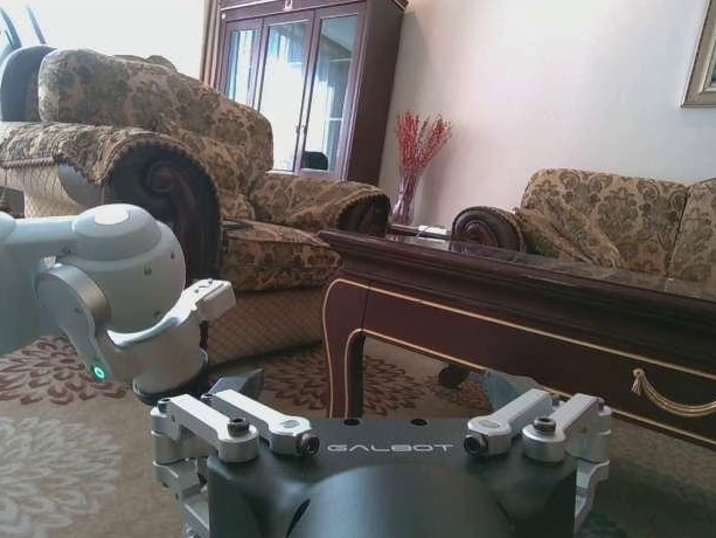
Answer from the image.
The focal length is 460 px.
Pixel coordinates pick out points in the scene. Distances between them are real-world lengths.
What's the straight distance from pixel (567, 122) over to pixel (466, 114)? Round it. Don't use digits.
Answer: Two feet
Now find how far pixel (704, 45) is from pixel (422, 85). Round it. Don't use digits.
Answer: Five feet
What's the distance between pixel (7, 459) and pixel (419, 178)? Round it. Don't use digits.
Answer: Nine feet
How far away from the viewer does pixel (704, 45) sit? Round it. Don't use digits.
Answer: Seven feet
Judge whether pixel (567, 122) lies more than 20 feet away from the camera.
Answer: No
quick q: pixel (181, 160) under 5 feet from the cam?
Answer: Yes
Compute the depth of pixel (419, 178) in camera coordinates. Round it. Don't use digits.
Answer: Ten feet
